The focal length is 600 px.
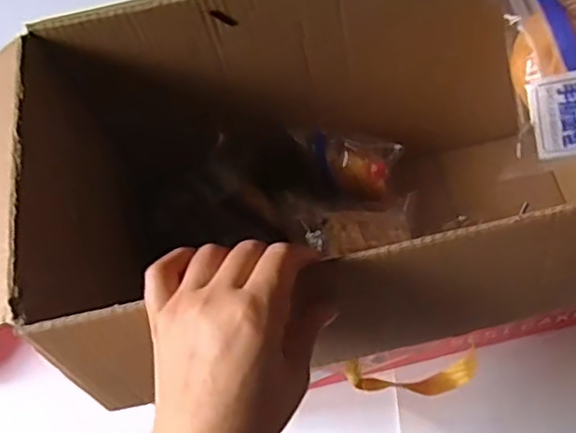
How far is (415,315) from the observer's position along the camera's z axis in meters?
0.381

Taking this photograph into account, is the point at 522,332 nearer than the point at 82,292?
No

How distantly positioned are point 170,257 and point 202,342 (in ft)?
0.198

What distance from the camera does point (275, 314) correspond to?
11.65 inches

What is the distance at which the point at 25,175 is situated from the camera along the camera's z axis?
1.350 feet

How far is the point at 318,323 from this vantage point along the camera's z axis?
0.359 m

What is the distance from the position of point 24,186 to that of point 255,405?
0.220 metres

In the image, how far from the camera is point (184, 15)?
47.5 cm

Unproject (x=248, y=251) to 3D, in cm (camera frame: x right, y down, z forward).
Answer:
(-1.9, 1.9, 32.4)

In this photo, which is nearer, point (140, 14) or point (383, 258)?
point (383, 258)

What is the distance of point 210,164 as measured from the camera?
1.810 ft

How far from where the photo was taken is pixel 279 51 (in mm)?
523

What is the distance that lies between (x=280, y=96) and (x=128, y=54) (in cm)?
13.3

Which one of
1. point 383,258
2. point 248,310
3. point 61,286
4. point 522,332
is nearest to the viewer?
point 248,310

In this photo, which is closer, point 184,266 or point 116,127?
point 184,266

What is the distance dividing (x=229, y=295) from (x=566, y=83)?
0.629 feet

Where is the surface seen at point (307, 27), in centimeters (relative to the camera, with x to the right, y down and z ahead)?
(1.8, -15.1, 49.5)

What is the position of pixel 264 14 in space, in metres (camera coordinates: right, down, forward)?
(-0.015, -0.155, 0.482)

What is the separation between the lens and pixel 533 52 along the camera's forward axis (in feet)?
0.925

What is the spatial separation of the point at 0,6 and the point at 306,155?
2.412 feet

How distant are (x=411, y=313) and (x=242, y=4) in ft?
0.870

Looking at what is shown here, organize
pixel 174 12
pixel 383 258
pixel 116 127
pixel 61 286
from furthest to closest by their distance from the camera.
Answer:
1. pixel 116 127
2. pixel 174 12
3. pixel 61 286
4. pixel 383 258

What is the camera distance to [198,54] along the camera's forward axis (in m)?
0.508
